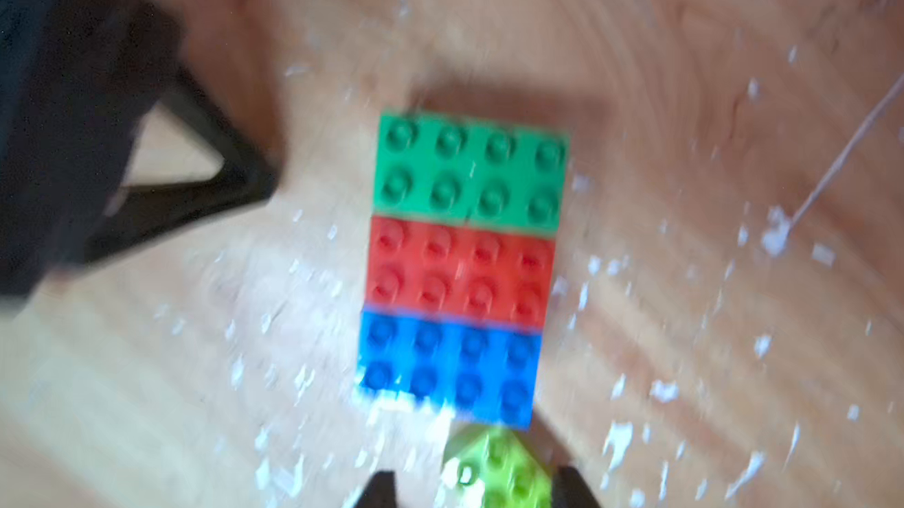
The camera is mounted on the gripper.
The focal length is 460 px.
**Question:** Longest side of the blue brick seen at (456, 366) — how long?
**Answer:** 6.2 centimetres

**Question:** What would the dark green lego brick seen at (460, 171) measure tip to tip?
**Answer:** 6.3 centimetres

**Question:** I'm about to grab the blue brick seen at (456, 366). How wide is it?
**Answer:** 2.8 centimetres

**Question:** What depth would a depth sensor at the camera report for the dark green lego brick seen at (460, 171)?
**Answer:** 15.5 centimetres

